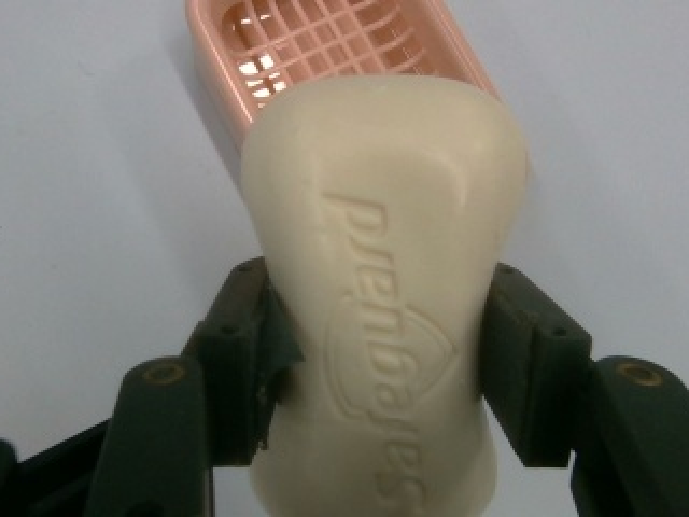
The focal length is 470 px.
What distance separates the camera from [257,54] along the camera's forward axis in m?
0.173

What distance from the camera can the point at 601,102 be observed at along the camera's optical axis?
20.5cm

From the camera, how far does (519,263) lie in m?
0.190

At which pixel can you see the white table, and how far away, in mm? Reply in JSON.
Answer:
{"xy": [1, 162], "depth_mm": 165}

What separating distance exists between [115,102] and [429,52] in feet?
0.399

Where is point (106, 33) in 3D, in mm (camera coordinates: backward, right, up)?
(-176, -92, 87)

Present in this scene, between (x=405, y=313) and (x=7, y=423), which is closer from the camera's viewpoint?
(x=405, y=313)

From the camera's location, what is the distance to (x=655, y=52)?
21.2 cm

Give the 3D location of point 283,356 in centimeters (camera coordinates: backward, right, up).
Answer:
(-8.3, -1.1, -1.7)

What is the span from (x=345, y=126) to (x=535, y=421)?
0.057m

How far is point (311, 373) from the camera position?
83 millimetres

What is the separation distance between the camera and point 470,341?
8.6cm

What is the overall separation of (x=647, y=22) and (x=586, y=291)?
0.414ft

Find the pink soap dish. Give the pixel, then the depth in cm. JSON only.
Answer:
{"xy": [345, 42], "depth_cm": 18.0}

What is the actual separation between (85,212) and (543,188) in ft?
0.590

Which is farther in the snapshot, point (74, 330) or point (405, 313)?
point (74, 330)

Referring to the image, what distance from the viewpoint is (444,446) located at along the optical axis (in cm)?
8.4

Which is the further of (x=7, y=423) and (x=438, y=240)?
(x=7, y=423)

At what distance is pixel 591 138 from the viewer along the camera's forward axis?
0.202 meters
